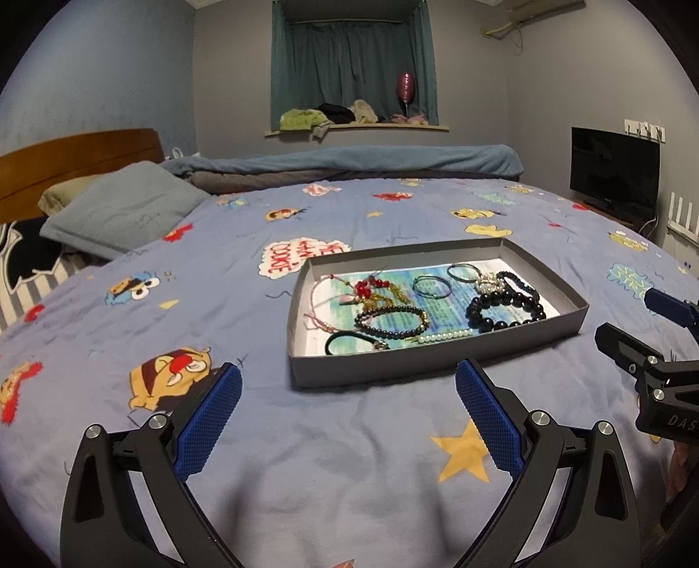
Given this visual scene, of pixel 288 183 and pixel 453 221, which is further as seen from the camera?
pixel 288 183

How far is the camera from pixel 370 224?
0.559 metres

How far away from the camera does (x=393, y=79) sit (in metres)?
2.190

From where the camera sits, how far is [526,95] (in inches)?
58.40

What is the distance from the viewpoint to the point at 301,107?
2.201 m

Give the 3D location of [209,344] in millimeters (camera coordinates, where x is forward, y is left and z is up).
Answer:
(253, 148, -59)

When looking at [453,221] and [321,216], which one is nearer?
[453,221]

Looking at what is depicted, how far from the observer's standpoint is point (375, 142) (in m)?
2.076

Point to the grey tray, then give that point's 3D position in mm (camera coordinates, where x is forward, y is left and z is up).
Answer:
[437,362], at (196, -68, -58)

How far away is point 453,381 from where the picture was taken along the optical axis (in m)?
0.190

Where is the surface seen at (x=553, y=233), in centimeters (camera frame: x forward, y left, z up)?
(45.0, -44.3, 11.8)

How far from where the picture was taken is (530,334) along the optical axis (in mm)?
192

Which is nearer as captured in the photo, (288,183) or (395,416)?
(395,416)

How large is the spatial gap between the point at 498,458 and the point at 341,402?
5.42 inches

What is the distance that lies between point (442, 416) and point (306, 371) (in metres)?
0.105

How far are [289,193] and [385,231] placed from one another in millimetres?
527

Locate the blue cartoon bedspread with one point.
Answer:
(218, 315)

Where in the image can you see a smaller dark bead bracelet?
(390,319)

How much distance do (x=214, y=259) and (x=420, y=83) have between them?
2.597 metres

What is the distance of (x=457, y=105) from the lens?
1.877 metres
